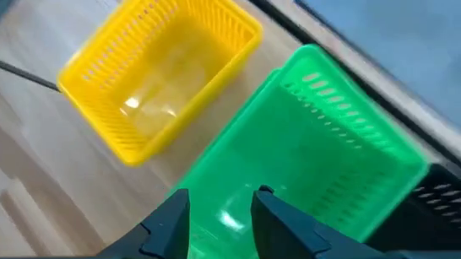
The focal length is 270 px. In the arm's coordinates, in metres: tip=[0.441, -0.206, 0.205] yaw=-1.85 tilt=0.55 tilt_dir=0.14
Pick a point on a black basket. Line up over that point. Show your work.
Black basket: pixel (420, 227)
Spot straight below the gripper: (249, 195)
Offset right in the picture ≈ 0.143 m
Offset up in the picture ≈ -0.027 m
Picture right, in the arm's axes = (cos(yaw), sin(yaw)) = (cos(-1.85), sin(-1.85)) = (-0.276, -0.961)
Picture up, in the arm's axes = (-sin(yaw), cos(yaw)) = (0.961, -0.276)
Move = offset right × picture right + offset up × picture up = 0.143 × (-0.276, -0.961) + (-0.027) × (0.961, -0.276) = (-0.065, -0.130) m
Target = tip + move = (0.441, -0.206) + (-0.065, -0.130) = (0.376, -0.336) m
Length of the move = √((-0.065)² + (-0.130)²) = 0.145 m
Lined up to begin with (within 0.02 m)? 0.145 ≥ 0.02, so no
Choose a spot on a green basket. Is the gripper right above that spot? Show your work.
Green basket: pixel (310, 142)
Spot straight below the gripper: (249, 195)
Offset right in the picture ≈ 0.060 m
Offset up in the picture ≈ 0.049 m
Picture right, in the arm's axes = (cos(yaw), sin(yaw)) = (cos(-1.85), sin(-1.85)) = (-0.276, -0.961)
Picture up, in the arm's axes = (-sin(yaw), cos(yaw)) = (0.961, -0.276)
Move = offset right × picture right + offset up × picture up = 0.060 × (-0.276, -0.961) + 0.049 × (0.961, -0.276) = (0.031, -0.071) m
Target = tip + move = (0.441, -0.206) + (0.031, -0.071) = (0.472, -0.277) m
Length of the move = √(0.031² + (-0.071)²) = 0.077 m
Lined up (within 0.02 m)? 0.077 ≥ 0.02, so no
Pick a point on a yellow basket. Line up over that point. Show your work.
Yellow basket: pixel (159, 59)
Spot straight below the gripper: (249, 195)
Offset right in the picture ≈ -0.100 m
Offset up in the picture ≈ 0.161 m
Picture right, in the arm's axes = (cos(yaw), sin(yaw)) = (cos(-1.85), sin(-1.85)) = (-0.276, -0.961)
Picture up, in the arm's axes = (-sin(yaw), cos(yaw)) = (0.961, -0.276)
Move = offset right × picture right + offset up × picture up = -0.100 × (-0.276, -0.961) + 0.161 × (0.961, -0.276) = (0.182, 0.052) m
Target = tip + move = (0.441, -0.206) + (0.182, 0.052) = (0.623, -0.154) m
Length of the move = √(0.182² + 0.052²) = 0.189 m
Lined up to begin with (within 0.02 m)? 0.189 ≥ 0.02, so no
